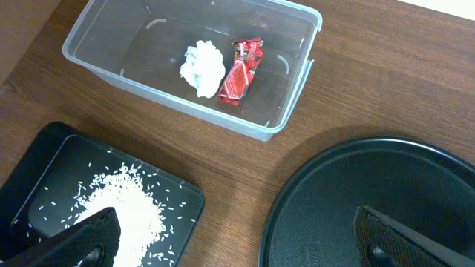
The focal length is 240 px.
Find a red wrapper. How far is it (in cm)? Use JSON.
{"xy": [248, 47], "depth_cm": 39.4}
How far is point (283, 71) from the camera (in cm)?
40.8
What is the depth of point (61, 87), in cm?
42.0
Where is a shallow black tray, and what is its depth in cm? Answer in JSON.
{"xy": [53, 165], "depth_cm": 37.5}
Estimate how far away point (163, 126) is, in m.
0.39
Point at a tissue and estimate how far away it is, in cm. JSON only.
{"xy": [203, 70], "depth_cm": 37.4}
